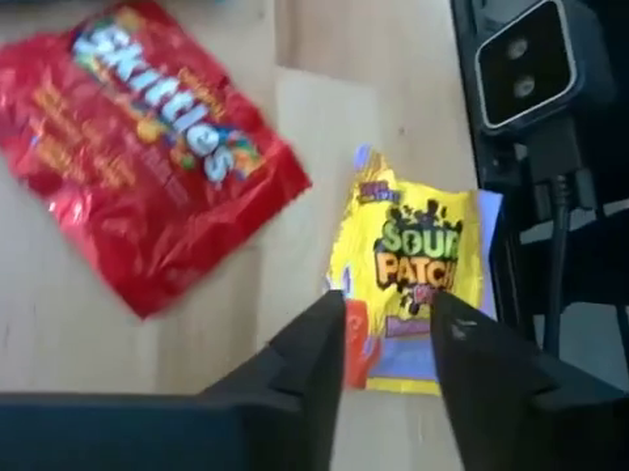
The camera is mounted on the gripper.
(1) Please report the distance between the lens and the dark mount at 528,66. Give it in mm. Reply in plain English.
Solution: From the lens, the dark mount at 528,66 is about 168 millimetres away.
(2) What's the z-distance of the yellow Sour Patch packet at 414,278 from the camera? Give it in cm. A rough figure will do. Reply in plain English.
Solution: From the lens, the yellow Sour Patch packet at 414,278 is about 15 centimetres away.
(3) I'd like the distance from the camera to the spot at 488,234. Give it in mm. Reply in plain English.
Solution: Looking through the camera, the spot at 488,234 is about 170 millimetres away.
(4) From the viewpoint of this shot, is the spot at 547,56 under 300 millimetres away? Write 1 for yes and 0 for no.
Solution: 1
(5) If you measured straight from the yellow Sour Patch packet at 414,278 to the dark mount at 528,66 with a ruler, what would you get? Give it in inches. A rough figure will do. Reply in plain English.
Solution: The distance of the yellow Sour Patch packet at 414,278 from the dark mount at 528,66 is about 4 inches.
